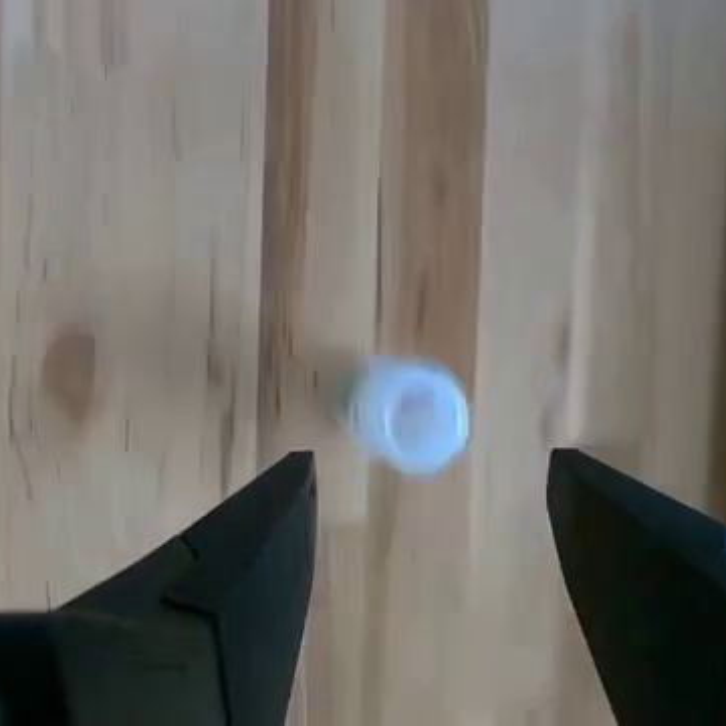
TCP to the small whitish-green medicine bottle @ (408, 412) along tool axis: 14 centimeters
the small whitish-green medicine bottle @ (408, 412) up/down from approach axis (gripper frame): 5 centimeters down
